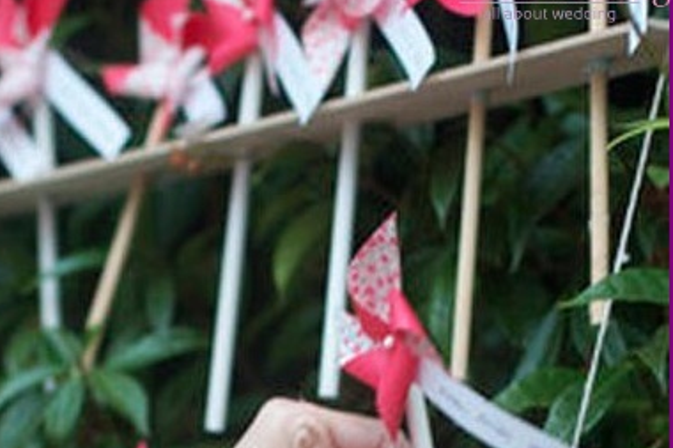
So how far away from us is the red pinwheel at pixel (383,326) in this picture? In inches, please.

The camera is 56 in from the red pinwheel at pixel (383,326).

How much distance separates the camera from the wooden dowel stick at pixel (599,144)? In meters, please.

The wooden dowel stick at pixel (599,144) sits about 1.44 m away.

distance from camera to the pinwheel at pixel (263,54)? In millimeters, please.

Close to 1607 mm.

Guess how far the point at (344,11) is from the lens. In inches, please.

Close to 61 in.

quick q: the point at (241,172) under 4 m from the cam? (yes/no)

yes

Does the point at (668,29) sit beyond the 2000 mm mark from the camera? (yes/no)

no

